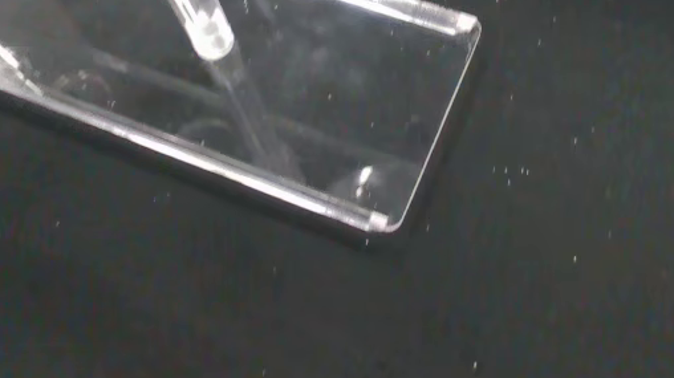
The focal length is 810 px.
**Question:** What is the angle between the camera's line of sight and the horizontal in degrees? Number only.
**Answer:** 69

